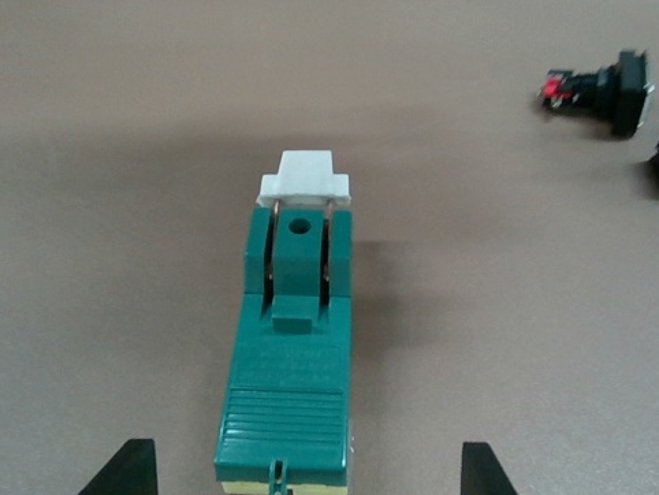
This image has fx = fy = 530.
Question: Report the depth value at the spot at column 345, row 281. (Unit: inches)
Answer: 8.0

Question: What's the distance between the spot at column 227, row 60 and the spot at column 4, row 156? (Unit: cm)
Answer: 16.2

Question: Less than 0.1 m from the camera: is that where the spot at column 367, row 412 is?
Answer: No.

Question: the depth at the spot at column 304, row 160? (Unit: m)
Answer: 0.235

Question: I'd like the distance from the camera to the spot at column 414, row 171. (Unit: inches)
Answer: 12.2

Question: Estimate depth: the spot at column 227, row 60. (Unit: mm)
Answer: 394

